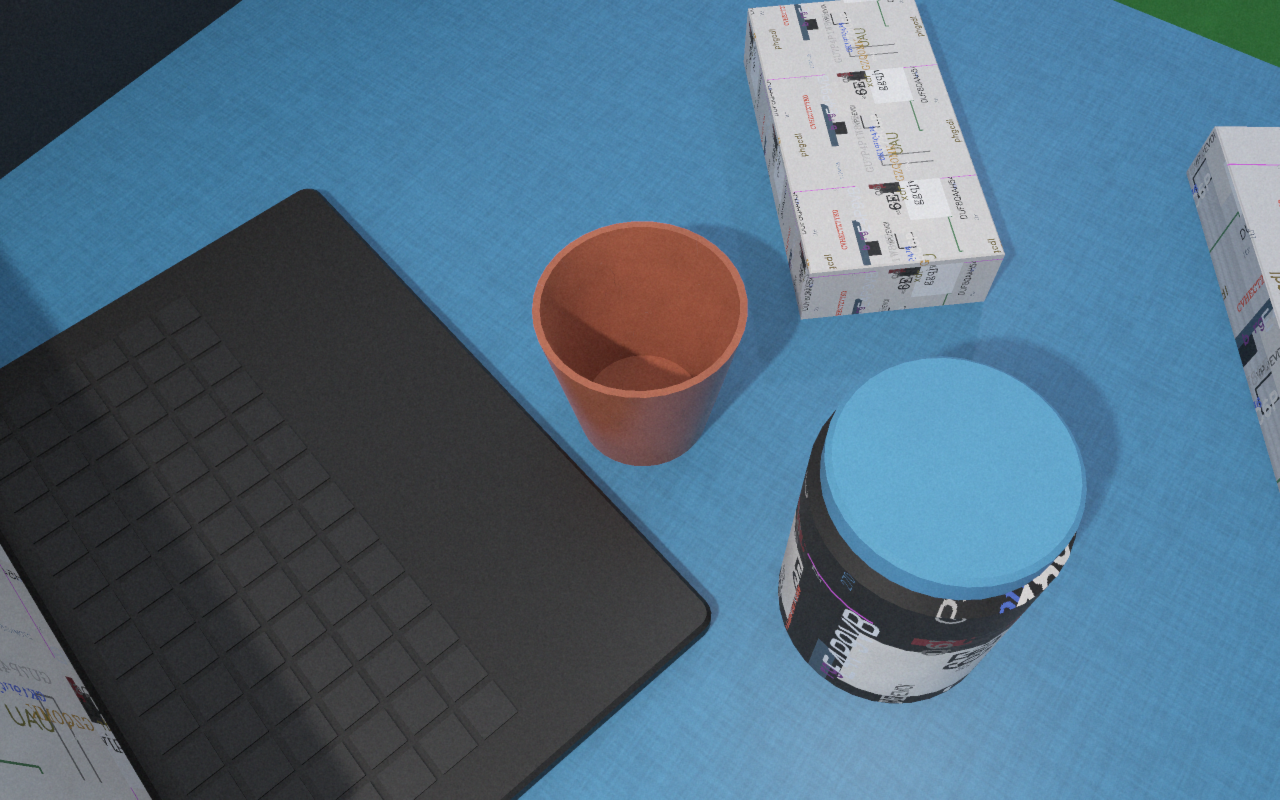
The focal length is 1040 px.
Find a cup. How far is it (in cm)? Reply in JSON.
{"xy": [640, 335], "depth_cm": 47.9}
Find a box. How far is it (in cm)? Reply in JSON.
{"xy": [866, 160], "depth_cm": 50.3}
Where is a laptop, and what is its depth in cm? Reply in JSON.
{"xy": [302, 547], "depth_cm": 43.6}
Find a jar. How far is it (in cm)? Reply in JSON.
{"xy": [927, 526], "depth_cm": 31.1}
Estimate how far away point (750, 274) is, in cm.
51.7
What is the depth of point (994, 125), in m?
0.56
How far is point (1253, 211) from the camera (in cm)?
48.6
